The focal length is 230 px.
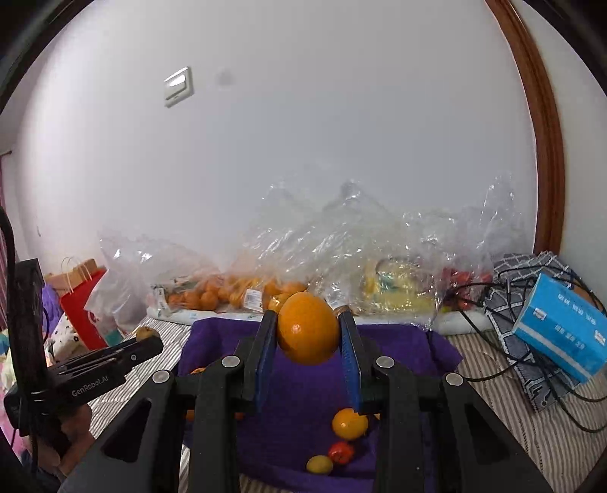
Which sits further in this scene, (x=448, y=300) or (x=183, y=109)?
(x=183, y=109)

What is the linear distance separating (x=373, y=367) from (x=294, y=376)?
231mm

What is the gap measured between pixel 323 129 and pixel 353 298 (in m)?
0.294

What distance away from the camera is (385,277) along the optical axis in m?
0.332

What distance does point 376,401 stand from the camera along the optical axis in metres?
0.065

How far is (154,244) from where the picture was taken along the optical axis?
0.334 meters

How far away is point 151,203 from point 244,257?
331 millimetres

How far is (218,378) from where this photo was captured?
6.7 cm

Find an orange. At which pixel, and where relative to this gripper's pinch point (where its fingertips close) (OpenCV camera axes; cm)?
[308, 328], offset (-0.1, -0.5, -2.7)

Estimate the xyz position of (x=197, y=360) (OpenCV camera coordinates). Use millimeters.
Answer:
(-162, 149, 291)

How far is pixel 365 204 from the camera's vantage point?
396 millimetres

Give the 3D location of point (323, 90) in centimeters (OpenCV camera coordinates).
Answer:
(2.7, -30.2, 34.1)

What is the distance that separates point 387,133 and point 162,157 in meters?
0.503

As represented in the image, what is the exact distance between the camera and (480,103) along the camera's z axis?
0.281m

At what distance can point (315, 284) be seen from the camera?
39.5 centimetres

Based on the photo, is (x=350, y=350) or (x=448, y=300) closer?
(x=350, y=350)

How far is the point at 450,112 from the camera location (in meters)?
0.307

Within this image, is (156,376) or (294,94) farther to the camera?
(294,94)
